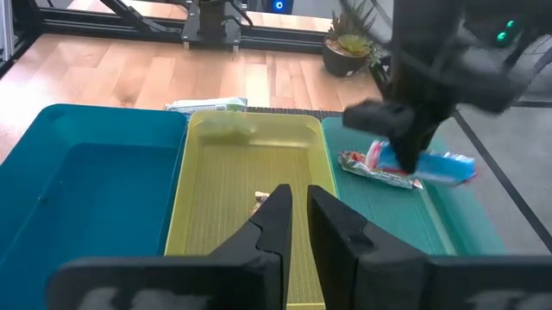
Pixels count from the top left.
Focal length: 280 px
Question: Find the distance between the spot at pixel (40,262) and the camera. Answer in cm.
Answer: 31.1 cm

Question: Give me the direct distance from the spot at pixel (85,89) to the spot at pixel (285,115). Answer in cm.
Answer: 36.8 cm

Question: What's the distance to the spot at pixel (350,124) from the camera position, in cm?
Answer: 26.3 cm

